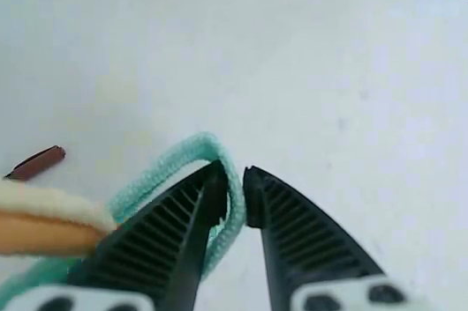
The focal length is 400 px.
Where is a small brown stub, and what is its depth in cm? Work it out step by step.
Position in the image: (35, 163)
Edges: (11, 179), (62, 149)
Size in pixels = √((62 - 11)² + (179 - 149)²) = 59 px
True size ≈ 4.5 cm
Depth = focal length × true size / size in pixels = 400 × 4.5 / 59 = 30.5 cm
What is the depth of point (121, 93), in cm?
33.2
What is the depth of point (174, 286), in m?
0.087
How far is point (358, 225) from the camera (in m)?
0.301
